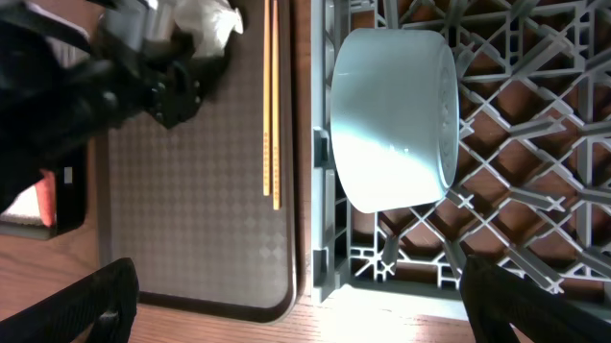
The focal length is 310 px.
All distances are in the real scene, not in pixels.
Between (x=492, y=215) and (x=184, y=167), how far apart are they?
0.350 meters

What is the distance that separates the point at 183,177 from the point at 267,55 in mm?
188

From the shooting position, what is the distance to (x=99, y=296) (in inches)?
3.23

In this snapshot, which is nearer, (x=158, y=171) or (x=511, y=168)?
(x=511, y=168)

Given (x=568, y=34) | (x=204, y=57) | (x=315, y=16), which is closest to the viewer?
(x=315, y=16)

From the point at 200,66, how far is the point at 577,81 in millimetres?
351

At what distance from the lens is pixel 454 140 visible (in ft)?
0.653

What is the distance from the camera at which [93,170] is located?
1.486ft

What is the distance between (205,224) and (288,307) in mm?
145

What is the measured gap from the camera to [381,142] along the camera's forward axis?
15.3 cm

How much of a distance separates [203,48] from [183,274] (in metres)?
0.282

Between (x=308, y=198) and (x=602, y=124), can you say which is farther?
(x=308, y=198)

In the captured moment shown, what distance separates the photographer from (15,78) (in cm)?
21.5

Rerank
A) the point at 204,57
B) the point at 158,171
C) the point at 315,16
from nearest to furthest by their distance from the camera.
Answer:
the point at 315,16, the point at 204,57, the point at 158,171

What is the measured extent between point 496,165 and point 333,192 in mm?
156

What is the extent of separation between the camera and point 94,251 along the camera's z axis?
0.458 m

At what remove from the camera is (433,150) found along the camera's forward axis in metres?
0.151

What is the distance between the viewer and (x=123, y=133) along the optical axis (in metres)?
0.432

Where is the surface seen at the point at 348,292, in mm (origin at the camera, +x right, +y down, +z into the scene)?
(43, 121, 312)

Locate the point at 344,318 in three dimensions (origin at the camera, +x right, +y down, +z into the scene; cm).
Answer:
(4.2, 16.0, 34.0)

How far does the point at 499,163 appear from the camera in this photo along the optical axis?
0.291m

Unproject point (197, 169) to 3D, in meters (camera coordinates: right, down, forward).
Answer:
(-0.137, -0.003, 0.395)

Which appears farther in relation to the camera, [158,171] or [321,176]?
[158,171]
